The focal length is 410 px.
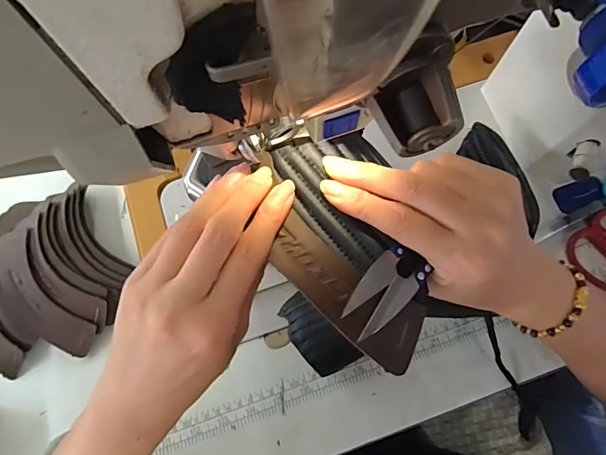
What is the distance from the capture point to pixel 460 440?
1.625 feet

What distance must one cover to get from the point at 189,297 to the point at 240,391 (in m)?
0.216

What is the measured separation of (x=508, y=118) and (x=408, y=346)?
31.2cm

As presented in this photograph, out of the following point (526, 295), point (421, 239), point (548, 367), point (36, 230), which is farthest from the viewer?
point (36, 230)

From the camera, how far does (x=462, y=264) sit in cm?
19.6

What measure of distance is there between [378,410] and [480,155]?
25.3cm

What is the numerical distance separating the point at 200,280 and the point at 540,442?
1.700 ft

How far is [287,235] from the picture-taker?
0.723 feet

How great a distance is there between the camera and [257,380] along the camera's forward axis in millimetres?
377

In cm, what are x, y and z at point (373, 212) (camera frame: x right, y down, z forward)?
(3.6, -0.8, 20.9)

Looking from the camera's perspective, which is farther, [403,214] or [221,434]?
[221,434]

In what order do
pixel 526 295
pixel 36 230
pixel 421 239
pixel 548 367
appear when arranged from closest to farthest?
1. pixel 421 239
2. pixel 526 295
3. pixel 548 367
4. pixel 36 230

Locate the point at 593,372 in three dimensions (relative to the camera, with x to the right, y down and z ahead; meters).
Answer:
(0.215, 0.107, 0.305)

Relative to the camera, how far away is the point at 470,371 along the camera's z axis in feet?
1.204

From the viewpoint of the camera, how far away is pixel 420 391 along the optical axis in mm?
361

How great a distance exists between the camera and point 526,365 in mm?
364

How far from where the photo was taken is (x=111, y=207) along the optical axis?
45.1 cm

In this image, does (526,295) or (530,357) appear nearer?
(526,295)

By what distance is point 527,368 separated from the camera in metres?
0.363

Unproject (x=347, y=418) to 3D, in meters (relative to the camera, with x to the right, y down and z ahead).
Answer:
(0.039, 0.166, 0.363)

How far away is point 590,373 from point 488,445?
0.229 m

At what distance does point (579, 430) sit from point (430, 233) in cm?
46.3

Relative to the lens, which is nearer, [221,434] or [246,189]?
[246,189]
